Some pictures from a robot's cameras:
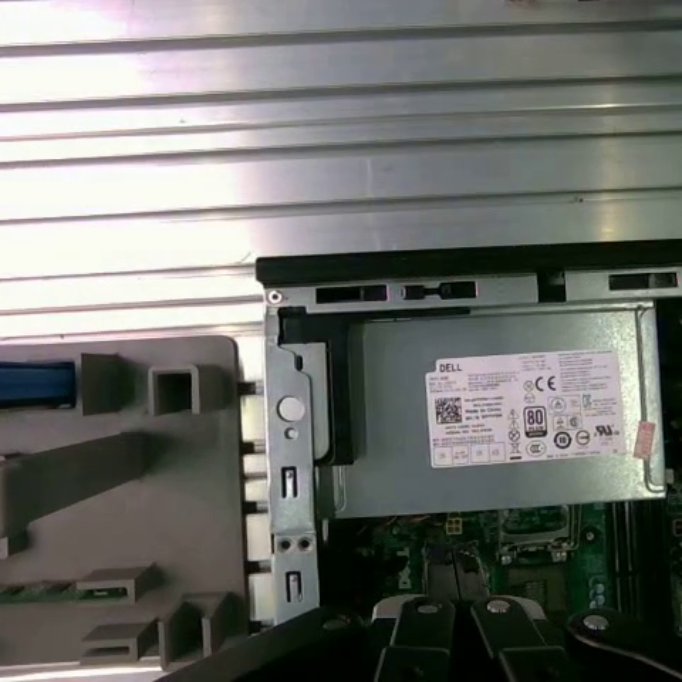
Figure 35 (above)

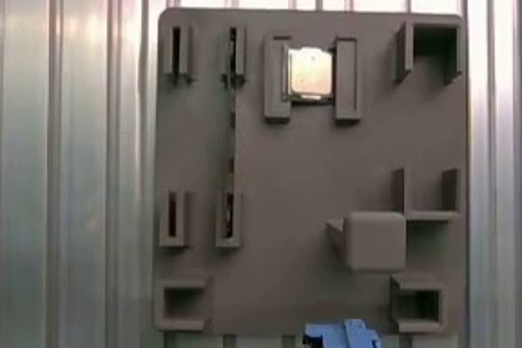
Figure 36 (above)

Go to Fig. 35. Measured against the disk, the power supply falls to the right in the image.
